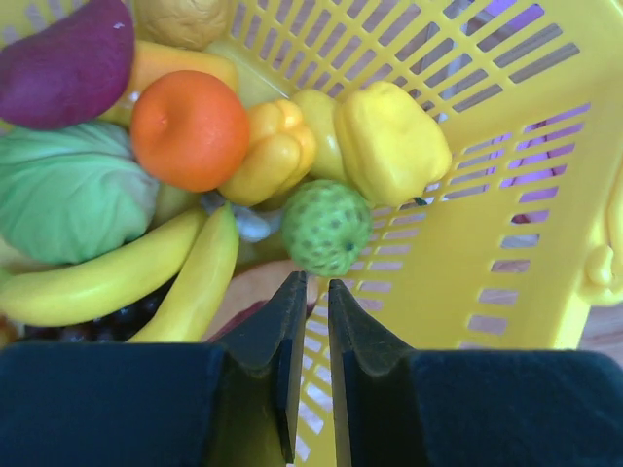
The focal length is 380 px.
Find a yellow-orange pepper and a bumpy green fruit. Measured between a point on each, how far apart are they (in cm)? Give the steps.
Yellow-orange pepper: at (279, 158), depth ≈ 27.5 cm
Bumpy green fruit: at (327, 218), depth ≈ 29.1 cm
Offset across the image ≈ 5.5 cm
Depth offset = 29.1 - 27.5 = 1.6 cm
Total distance = sqrt(offset across the image^2 + depth offset^2) = sqrt(5.5^2 + 1.6^2) = 5.7 cm
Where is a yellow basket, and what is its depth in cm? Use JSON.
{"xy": [453, 274], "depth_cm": 22.5}
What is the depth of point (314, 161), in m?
0.306
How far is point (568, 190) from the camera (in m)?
0.192
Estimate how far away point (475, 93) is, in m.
0.267
